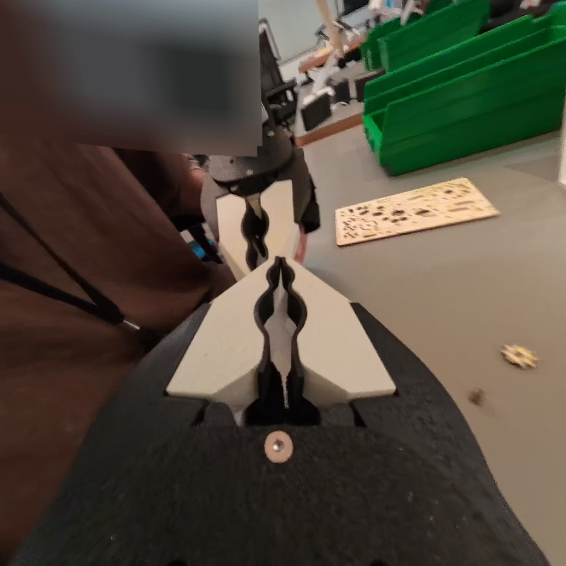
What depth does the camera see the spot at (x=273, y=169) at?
approximately 7.2 in
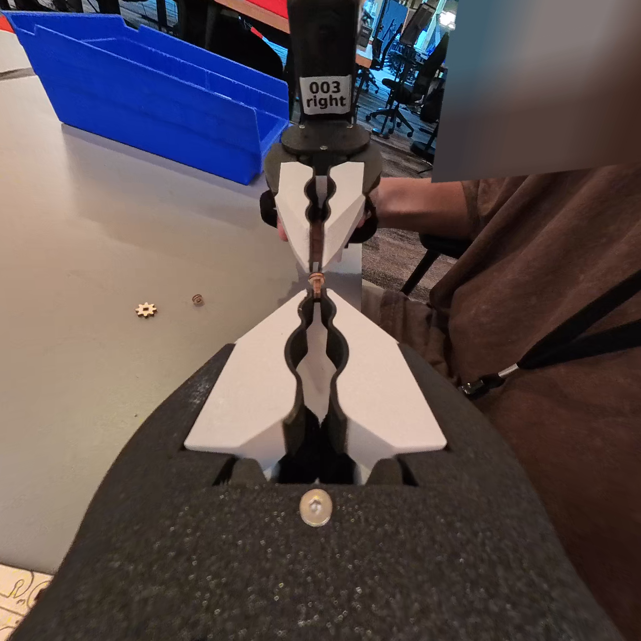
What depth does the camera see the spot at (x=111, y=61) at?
approximately 12.2 in
